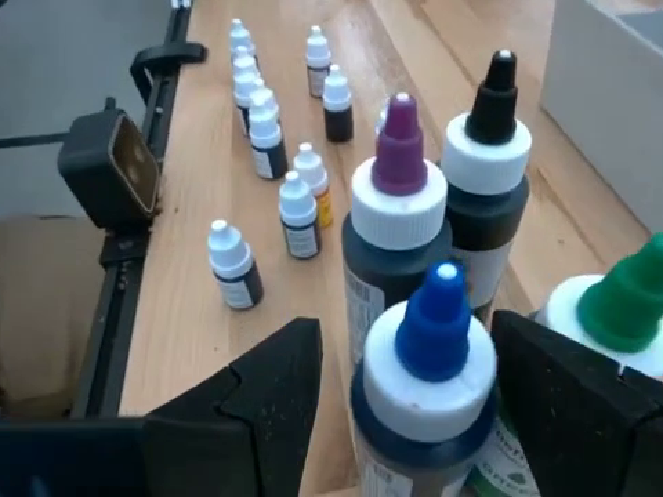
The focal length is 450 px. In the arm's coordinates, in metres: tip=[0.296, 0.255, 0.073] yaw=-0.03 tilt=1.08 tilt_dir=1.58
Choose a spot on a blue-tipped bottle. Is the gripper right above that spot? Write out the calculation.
Blue-tipped bottle: pixel (435, 344)
Where the gripper would land: (405, 444)
Offset right in the picture ~ 0.004 m
Offset up in the picture ~ -0.018 m (measured in the arm's xy plane; from this camera angle, the point appears above the landing spot)
Picture right, in the arm's axes = (cos(yaw), sin(yaw)) = (cos(-0.03), sin(-0.03)) = (1.000, -0.030)
Picture up, in the arm's axes = (-sin(yaw), cos(yaw)) = (0.030, 1.000)
Move = offset right * picture right + offset up * picture up = 0.004 * (1.000, -0.030) + (-0.018) * (0.030, 1.000) = (0.003, -0.018) m
New position = tip + move = (0.296, 0.255) + (0.003, -0.018) = (0.299, 0.237) m
Distance to move = sqrt(0.003**2 + (-0.018)**2) = 0.018 m
Lined up (within 0.02 m)? 0.018 < 0.02, so yes
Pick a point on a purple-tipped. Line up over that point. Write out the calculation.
Purple-tipped: pixel (397, 207)
Where the gripper would land: (405, 444)
Offset right in the picture ~ -0.002 m
Offset up in the picture ~ 0.030 m
Picture right, in the arm's axes = (cos(yaw), sin(yaw)) = (cos(-0.03), sin(-0.03)) = (1.000, -0.030)
Picture up, in the arm's axes = (-sin(yaw), cos(yaw)) = (0.030, 1.000)
Move = offset right * picture right + offset up * picture up = -0.002 * (1.000, -0.030) + 0.030 * (0.030, 1.000) = (-0.001, 0.030) m
New position = tip + move = (0.296, 0.255) + (-0.001, 0.030) = (0.295, 0.285) m
Distance to move = sqrt((-0.001)**2 + 0.030**2) = 0.030 m
Lined up before the move (within 0.02 m)? 0.030 >= 0.02, so no
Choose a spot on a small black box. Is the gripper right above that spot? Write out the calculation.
Small black box: pixel (115, 164)
Where the gripper would land: (405, 444)
Offset right in the picture ~ -0.135 m
Offset up in the picture ~ 0.115 m
Picture right, in the arm's axes = (cos(yaw), sin(yaw)) = (cos(-0.03), sin(-0.03)) = (1.000, -0.030)
Picture up, in the arm's axes = (-sin(yaw), cos(yaw)) = (0.030, 1.000)
Move = offset right * picture right + offset up * picture up = -0.135 * (1.000, -0.030) + 0.115 * (0.030, 1.000) = (-0.132, 0.119) m
New position = tip + move = (0.296, 0.255) + (-0.132, 0.119) = (0.164, 0.374) m
Distance to move = sqrt((-0.132)**2 + 0.119**2) = 0.178 m
Lined up (within 0.02 m)? 0.178 >= 0.02, so no
